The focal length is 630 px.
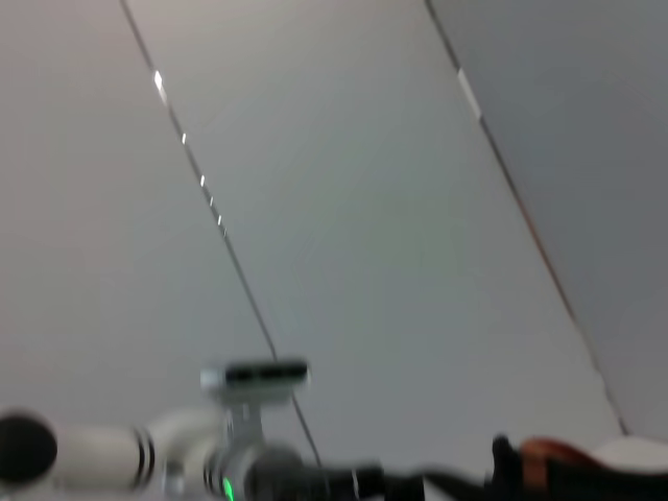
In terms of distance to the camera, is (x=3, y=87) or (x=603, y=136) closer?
(x=603, y=136)

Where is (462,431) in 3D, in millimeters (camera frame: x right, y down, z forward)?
(165, 244, 861)

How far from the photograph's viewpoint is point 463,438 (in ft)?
2.820

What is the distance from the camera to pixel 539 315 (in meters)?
0.886

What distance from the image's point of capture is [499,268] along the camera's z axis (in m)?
0.891

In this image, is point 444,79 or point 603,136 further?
point 444,79

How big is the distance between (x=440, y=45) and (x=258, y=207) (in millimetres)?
356

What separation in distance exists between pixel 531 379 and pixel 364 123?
1.398 ft

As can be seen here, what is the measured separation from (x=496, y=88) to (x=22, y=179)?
64.6cm

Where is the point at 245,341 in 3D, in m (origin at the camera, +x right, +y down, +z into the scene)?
(-0.129, 0.121, 0.853)

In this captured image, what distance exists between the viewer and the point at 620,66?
68.2cm

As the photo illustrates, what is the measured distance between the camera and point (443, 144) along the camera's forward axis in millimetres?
907

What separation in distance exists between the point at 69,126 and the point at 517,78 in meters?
0.597

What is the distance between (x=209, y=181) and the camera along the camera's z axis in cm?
87.1

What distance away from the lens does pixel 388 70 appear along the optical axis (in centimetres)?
91.1

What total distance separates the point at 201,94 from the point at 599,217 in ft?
1.799

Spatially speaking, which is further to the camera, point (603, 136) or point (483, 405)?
point (483, 405)

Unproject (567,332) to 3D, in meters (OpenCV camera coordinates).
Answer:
(0.315, 0.112, 0.886)

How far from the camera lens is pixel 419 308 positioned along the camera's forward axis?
877 mm

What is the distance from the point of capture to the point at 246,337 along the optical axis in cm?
85.4

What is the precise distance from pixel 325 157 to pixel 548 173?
0.302 metres
